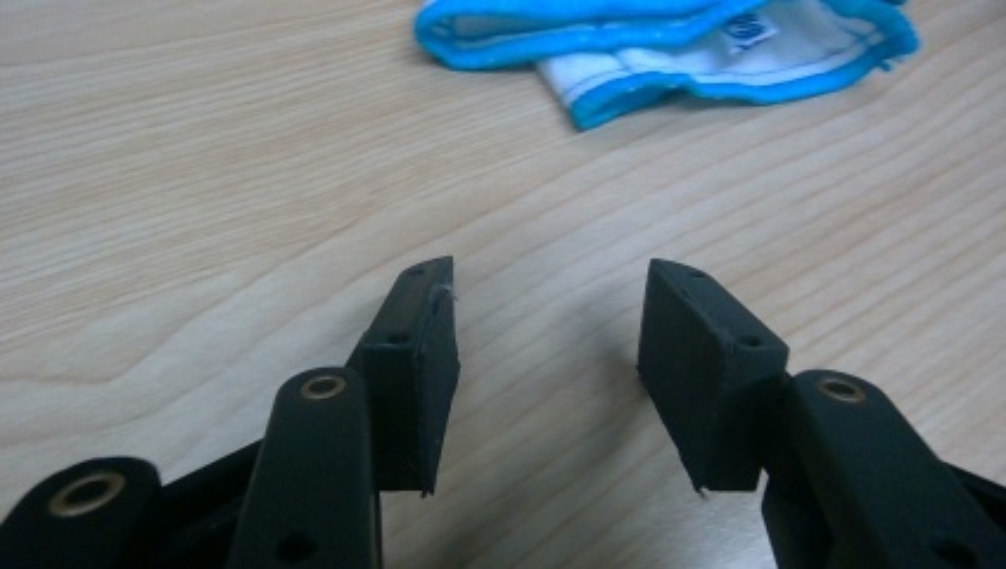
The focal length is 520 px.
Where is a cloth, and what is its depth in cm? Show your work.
Location: (615, 53)
Edges: (444, 64), (888, 64)
Size in the image = 888 - 444 = 444 px
Real size ≈ 13.1 cm
Distance = focal length * real size / size in the image = 520 * 13.1 / 444 = 15.3 cm
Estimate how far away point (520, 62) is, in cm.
15.3
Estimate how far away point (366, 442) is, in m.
0.060
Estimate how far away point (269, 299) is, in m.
0.113
